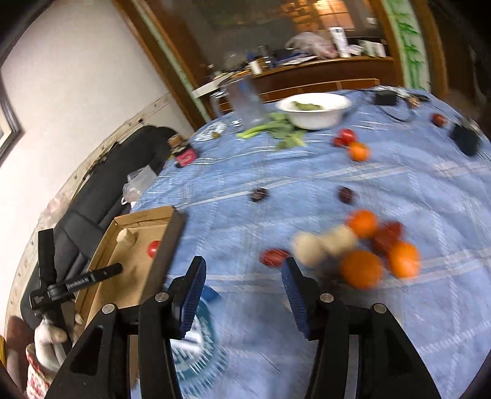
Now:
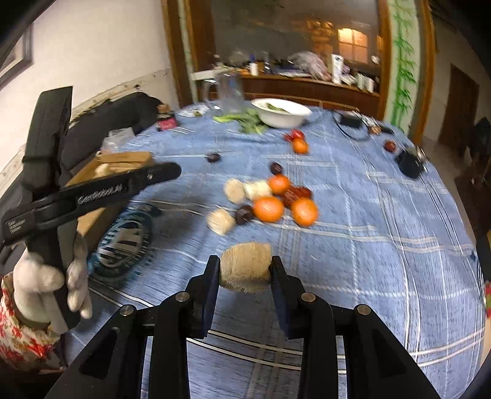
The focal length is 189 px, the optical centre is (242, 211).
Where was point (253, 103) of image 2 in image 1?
[279, 106]
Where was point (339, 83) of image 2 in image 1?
[349, 57]
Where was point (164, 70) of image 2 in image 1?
[164, 96]
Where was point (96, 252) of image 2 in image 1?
hidden
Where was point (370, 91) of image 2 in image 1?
[383, 55]
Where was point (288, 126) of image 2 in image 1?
[329, 126]
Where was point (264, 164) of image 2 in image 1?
[329, 190]
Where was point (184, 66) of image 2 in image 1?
[182, 87]
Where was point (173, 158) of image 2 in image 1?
[206, 205]
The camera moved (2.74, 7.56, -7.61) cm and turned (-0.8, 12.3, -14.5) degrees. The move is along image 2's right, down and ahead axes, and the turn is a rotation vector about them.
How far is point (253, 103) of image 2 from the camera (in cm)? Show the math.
In image 1: (279, 106)
Lens distortion: too large to triangulate
Estimated depth ≈ 43.1 cm
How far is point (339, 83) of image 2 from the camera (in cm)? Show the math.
In image 1: (349, 57)
Lens distortion: too large to triangulate
Estimated depth ≈ 69.9 cm
